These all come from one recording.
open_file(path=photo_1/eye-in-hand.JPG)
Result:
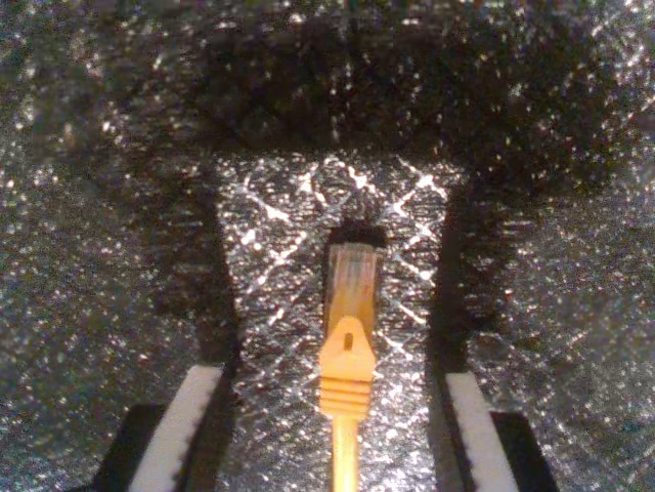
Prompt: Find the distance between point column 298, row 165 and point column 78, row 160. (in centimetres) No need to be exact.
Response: 4

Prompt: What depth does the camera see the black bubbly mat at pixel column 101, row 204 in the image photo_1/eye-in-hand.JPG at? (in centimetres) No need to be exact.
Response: 13

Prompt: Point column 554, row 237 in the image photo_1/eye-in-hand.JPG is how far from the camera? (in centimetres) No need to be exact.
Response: 13

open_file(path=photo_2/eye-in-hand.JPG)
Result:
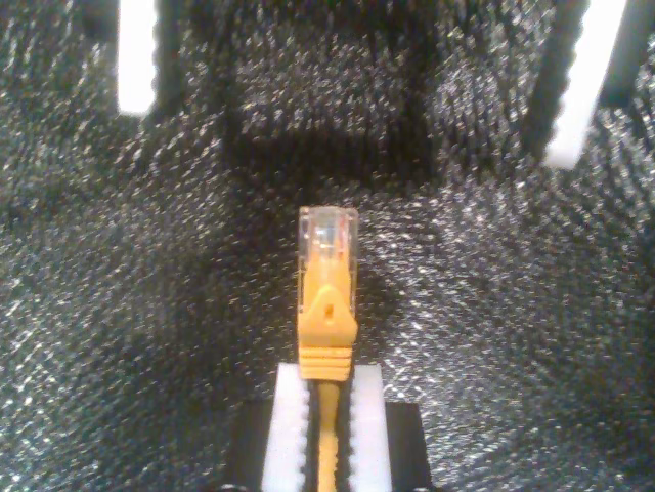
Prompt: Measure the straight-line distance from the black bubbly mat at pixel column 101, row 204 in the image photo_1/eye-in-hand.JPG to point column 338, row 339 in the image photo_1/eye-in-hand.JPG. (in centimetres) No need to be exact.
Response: 6

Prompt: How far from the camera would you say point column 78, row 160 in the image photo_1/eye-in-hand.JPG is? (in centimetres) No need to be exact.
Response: 12

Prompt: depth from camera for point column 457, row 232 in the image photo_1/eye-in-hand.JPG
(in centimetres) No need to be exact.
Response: 13

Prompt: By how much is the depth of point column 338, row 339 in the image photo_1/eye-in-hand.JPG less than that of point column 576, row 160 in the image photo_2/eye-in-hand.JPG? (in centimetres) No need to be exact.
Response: 25

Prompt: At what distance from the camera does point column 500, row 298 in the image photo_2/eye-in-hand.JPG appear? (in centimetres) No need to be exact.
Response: 36

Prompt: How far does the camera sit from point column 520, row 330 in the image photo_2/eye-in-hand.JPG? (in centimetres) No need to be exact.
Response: 36

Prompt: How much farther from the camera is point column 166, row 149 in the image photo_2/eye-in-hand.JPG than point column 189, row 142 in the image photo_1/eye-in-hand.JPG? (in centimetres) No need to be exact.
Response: 25

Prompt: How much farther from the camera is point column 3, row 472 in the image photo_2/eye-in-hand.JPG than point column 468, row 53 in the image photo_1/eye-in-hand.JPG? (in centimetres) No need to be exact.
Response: 25

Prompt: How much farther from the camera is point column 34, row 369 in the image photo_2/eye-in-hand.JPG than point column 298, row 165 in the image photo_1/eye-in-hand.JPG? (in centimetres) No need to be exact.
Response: 24

